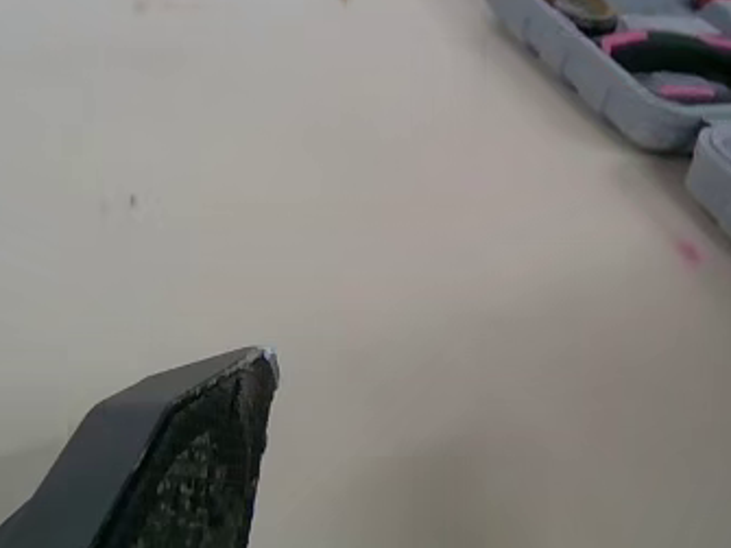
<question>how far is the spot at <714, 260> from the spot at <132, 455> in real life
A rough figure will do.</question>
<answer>0.21 m or so.</answer>
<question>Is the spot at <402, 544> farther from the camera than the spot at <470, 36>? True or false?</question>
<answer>False</answer>
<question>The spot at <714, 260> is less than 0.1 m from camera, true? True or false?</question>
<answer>False</answer>
